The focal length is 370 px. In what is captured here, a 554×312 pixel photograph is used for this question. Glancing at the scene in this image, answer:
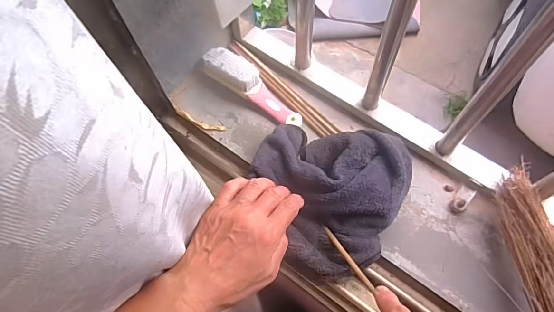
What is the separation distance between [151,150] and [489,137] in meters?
1.464

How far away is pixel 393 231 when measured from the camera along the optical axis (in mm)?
419

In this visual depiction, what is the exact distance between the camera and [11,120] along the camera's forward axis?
0.298 ft

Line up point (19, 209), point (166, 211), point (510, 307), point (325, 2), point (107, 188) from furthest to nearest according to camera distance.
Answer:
point (325, 2) > point (510, 307) > point (166, 211) > point (107, 188) > point (19, 209)

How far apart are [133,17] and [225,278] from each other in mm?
271

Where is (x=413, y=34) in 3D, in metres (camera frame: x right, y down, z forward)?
(0.651, -0.580, 1.750)

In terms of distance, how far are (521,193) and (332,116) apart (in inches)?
9.30

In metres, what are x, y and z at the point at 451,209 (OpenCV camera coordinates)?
(0.209, 0.065, 0.433)

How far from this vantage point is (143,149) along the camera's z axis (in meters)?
0.177

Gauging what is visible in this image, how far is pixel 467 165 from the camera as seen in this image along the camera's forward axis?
441 mm

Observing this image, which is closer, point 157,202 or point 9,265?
point 9,265

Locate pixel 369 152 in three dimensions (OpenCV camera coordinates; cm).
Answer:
(10.5, -0.4, 41.1)

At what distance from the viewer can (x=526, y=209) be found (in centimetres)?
38.1

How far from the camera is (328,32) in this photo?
1.704 m

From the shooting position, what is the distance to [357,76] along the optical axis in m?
1.754

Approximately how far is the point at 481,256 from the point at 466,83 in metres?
1.460

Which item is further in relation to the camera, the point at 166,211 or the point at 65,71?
the point at 166,211

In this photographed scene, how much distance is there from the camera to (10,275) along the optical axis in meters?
0.113

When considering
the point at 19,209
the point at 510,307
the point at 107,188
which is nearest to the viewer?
the point at 19,209

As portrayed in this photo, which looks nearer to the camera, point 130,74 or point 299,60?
point 130,74

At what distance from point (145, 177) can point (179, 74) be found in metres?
0.337

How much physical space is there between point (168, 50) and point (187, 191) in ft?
0.798

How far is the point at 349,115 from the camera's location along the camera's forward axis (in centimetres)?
50.1
